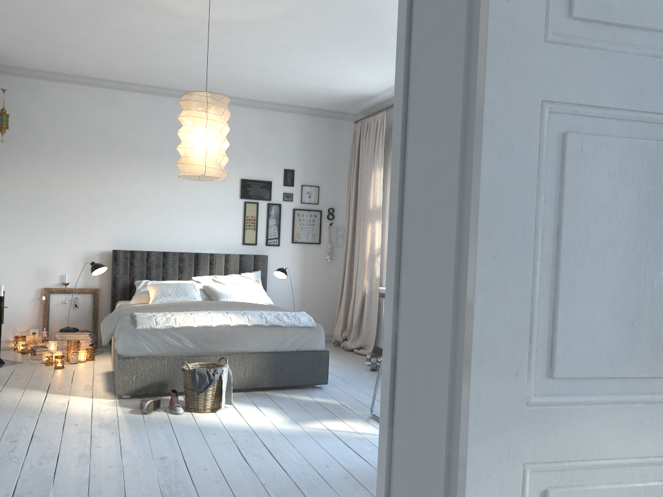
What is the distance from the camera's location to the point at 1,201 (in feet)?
18.9

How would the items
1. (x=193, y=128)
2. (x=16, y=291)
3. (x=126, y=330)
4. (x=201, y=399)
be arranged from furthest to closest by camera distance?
(x=16, y=291)
(x=126, y=330)
(x=201, y=399)
(x=193, y=128)

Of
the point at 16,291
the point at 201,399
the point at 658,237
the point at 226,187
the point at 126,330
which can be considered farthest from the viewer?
the point at 226,187

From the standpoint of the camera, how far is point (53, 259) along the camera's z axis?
5.94m

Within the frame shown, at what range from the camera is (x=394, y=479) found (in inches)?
54.2

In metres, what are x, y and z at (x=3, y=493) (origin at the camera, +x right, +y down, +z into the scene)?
(-1.48, 1.06, 2.60)

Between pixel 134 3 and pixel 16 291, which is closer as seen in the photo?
pixel 134 3

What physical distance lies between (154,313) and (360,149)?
320 centimetres

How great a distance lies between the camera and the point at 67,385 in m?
4.52

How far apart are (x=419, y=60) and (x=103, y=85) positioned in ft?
18.1

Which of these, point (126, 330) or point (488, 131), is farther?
point (126, 330)

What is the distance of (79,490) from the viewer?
8.74 ft

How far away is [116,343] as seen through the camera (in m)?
4.23

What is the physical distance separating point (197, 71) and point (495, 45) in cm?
495

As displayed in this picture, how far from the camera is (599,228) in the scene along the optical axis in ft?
3.81

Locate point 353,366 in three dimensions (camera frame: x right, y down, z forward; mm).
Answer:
(215, 1068, 5698)

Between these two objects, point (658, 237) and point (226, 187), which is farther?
point (226, 187)

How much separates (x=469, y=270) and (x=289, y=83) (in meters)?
5.08

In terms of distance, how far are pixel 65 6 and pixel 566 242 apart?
13.8ft

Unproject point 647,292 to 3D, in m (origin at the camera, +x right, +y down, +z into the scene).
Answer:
(0.66, 0.07, 1.19)

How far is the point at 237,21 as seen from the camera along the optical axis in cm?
426

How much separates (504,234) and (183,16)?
12.5 ft

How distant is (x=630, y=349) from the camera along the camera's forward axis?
1.19 meters
